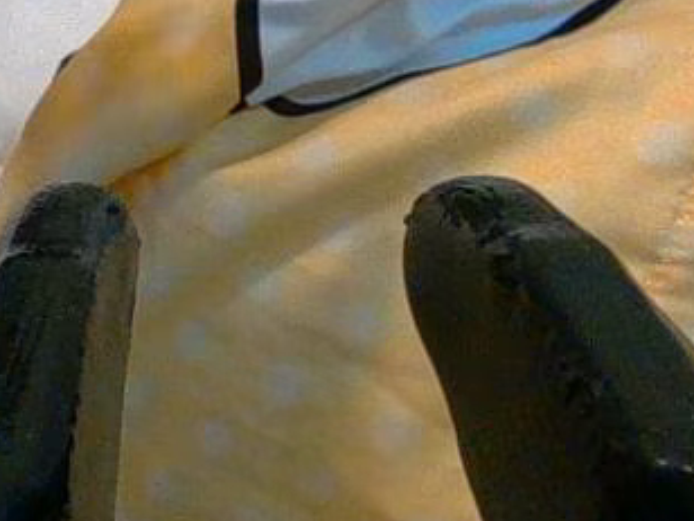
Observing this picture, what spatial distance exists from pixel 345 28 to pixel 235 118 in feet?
0.128

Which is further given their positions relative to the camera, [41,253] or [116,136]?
[116,136]

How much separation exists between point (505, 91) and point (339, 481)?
0.112 m

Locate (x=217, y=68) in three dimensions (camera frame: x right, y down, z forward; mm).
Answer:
(-35, -49, 233)

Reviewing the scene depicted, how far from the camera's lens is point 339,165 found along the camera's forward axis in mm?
247

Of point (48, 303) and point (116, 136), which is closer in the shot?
point (48, 303)

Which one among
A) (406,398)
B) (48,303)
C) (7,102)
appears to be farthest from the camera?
(7,102)

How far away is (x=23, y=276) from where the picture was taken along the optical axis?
0.075 meters

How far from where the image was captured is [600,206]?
0.237 meters

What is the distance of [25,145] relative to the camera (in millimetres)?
255

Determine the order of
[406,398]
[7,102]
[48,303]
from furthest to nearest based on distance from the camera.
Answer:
[7,102]
[406,398]
[48,303]

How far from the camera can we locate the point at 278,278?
249 mm

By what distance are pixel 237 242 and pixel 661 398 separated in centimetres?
18.8

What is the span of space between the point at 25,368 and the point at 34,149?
204mm

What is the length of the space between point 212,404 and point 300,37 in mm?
105

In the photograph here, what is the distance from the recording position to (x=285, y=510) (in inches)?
10.17

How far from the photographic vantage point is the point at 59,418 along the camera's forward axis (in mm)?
63

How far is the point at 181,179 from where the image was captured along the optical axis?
0.251 metres

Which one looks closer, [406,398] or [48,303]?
[48,303]

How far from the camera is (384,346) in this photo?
0.242m

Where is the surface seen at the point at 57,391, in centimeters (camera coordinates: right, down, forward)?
(-2.1, 1.0, 6.5)

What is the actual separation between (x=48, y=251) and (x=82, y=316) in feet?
0.035

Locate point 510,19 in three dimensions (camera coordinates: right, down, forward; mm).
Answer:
(46, -69, 268)
